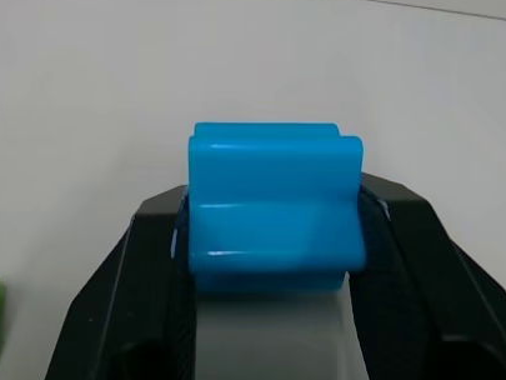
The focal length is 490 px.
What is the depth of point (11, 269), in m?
0.104
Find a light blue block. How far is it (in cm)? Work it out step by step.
Position in the image: (276, 203)
Opposite edges: (274, 122), (278, 290)
Span in pixels = sqrt((278 - 274)^2 + (290 - 122)^2) = 168 px
True span: about 3.0 cm
Distance from the camera = focal length * true span / span in pixels = 490 * 3.0 / 168 = 8.8 cm
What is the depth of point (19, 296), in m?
0.099
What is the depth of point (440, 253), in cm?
6.6
